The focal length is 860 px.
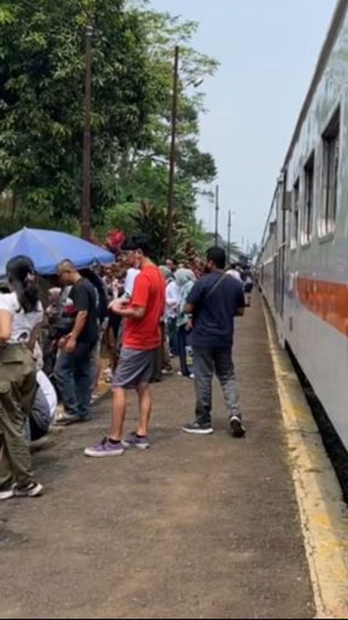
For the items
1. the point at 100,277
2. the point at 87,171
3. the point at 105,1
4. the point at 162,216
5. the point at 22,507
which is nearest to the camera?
the point at 22,507

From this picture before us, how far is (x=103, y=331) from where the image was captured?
442 inches

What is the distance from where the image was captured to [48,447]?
7258 millimetres

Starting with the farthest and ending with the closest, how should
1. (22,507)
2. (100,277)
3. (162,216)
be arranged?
(162,216), (100,277), (22,507)

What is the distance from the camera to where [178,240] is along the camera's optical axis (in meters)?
29.5

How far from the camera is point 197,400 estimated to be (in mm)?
7742

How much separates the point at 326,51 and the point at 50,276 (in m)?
4.42

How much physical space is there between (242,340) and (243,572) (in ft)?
46.2

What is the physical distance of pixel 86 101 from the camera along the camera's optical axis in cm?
1568

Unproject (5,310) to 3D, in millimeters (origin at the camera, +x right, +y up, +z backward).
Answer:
(-1075, 0, -5500)

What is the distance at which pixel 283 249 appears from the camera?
43.9ft

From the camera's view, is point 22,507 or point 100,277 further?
point 100,277

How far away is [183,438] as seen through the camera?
753 centimetres

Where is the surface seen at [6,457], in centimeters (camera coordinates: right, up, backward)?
(-112, -99, -579)

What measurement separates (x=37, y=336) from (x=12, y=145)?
1336cm

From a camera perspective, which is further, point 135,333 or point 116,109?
point 116,109

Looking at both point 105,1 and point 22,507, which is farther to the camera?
point 105,1

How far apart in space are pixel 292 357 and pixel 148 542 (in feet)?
27.3

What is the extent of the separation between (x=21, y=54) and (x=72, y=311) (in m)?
12.2

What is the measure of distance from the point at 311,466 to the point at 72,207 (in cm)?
1444

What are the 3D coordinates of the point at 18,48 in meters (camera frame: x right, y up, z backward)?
(-3.41, 5.74, -18.91)

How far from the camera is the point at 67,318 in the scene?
28.7ft

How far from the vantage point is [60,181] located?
63.9ft
